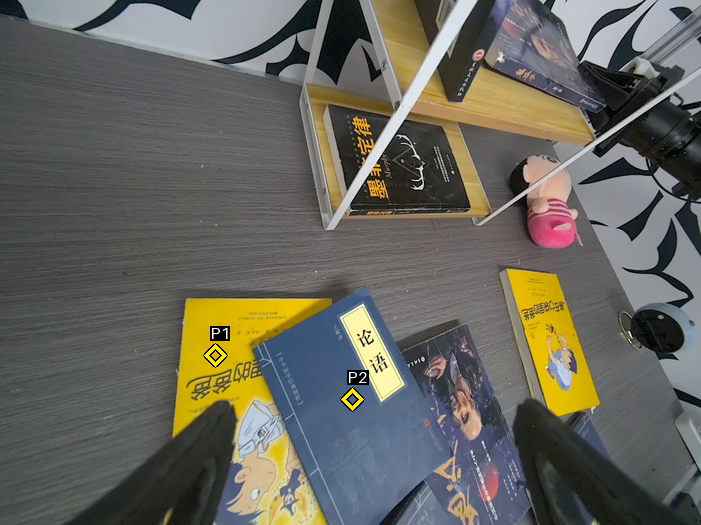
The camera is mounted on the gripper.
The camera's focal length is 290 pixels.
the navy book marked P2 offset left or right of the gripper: 0.018 metres to the left.
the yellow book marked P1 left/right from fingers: 0.141 metres to the left.
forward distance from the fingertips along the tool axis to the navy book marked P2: 0.139 metres.
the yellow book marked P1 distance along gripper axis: 0.138 metres.
